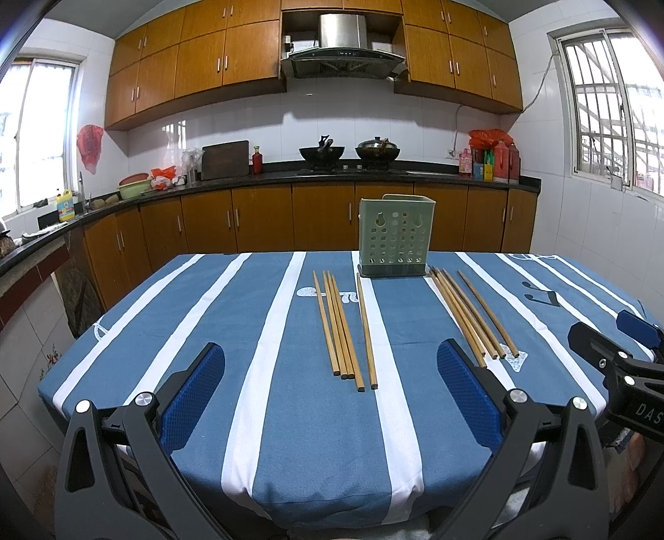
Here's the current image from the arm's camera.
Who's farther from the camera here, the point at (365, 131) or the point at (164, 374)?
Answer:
the point at (365, 131)
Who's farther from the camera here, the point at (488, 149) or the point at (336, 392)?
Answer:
the point at (488, 149)
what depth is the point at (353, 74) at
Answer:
1.63 meters
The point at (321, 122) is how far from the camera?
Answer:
1.84 meters
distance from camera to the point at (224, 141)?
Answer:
1.84 meters
